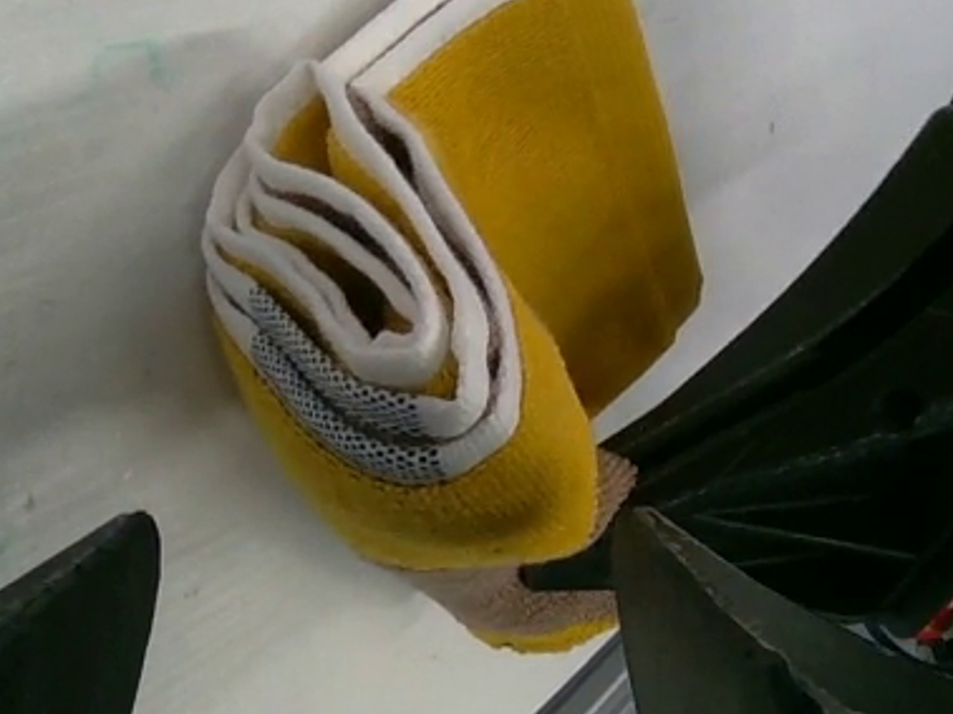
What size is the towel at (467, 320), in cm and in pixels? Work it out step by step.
True span ≈ 14.2 cm
Edge pixels: (382, 12), (558, 647)
Span in the image = √((558 - 382)² + (647 - 12)²) = 659 px
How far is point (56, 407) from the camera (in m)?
0.164
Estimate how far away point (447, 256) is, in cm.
15.8
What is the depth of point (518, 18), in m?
0.200
